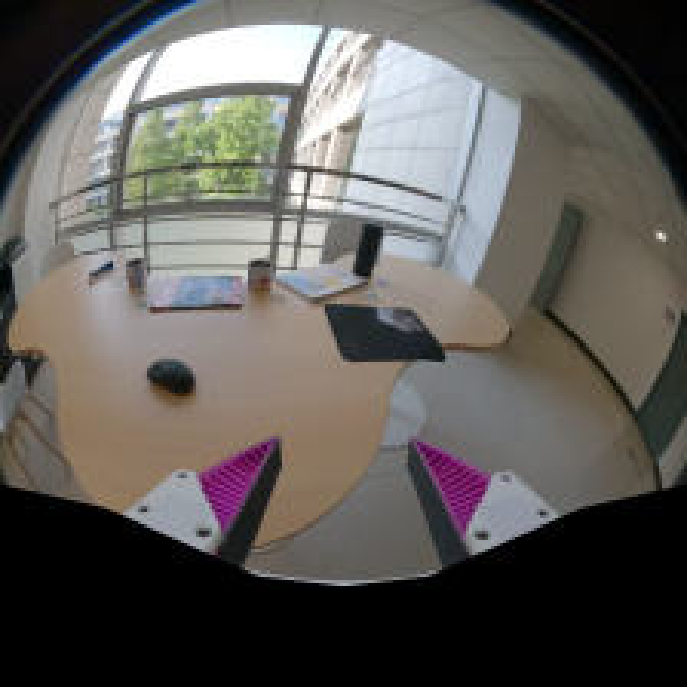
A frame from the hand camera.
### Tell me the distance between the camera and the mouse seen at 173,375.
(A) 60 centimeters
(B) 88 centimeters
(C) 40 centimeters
C

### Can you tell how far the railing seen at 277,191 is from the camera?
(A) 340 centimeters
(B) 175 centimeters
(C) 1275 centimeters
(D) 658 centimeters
B

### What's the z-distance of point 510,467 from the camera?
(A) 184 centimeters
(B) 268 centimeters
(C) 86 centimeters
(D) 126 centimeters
D

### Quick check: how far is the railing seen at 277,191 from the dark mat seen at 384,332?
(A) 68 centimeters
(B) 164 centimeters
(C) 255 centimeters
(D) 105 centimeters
B

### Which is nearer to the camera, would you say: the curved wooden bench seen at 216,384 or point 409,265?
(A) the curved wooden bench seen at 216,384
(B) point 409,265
A

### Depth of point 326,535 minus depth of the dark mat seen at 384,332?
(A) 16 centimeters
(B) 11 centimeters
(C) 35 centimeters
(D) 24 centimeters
A

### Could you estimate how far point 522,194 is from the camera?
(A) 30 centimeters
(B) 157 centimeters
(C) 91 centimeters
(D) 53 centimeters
B

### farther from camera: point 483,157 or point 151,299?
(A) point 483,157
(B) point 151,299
A

